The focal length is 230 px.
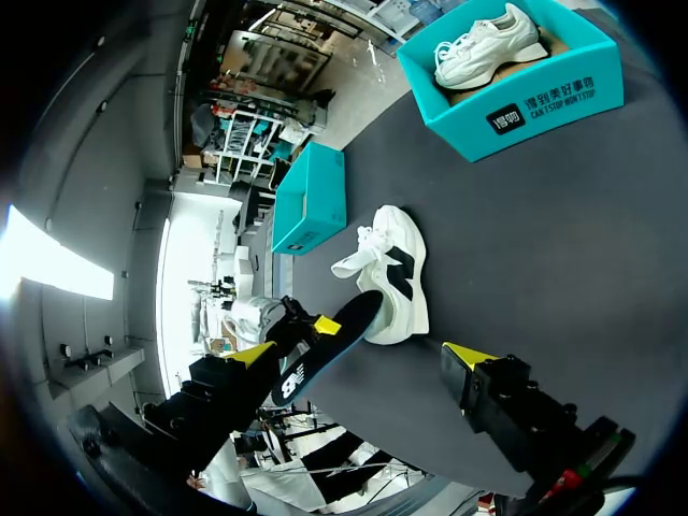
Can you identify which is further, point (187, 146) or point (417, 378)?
point (187, 146)

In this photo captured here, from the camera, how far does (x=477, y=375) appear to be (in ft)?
0.226

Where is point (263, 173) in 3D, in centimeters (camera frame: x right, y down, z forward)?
(-198.2, -185.2, 403.5)

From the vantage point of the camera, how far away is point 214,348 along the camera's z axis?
3.357m

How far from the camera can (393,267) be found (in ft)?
1.351

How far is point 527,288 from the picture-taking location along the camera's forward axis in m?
0.272

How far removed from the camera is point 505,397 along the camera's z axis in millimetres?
52

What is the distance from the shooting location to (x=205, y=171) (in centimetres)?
377.4

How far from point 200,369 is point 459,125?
0.379 metres

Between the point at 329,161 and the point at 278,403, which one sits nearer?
the point at 278,403

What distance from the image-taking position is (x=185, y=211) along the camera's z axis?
3624 mm

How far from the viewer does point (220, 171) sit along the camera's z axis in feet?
12.380

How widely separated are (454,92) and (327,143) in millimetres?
2722

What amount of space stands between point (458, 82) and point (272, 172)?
1.616m

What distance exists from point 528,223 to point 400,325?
277 millimetres

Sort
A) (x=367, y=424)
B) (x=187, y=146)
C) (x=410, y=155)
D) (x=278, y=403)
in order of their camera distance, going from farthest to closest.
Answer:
(x=187, y=146) > (x=367, y=424) > (x=410, y=155) > (x=278, y=403)

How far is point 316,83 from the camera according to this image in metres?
3.598

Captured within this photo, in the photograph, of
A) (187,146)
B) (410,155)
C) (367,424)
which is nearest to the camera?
(410,155)

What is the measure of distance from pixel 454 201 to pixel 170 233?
5120 millimetres

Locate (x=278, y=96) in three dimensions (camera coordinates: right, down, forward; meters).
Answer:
(-1.225, -2.508, 2.510)

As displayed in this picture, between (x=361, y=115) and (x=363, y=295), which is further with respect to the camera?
(x=361, y=115)

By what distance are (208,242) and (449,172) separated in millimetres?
4758

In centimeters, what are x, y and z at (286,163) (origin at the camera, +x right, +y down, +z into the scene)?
(-62.9, -84.7, 169.6)
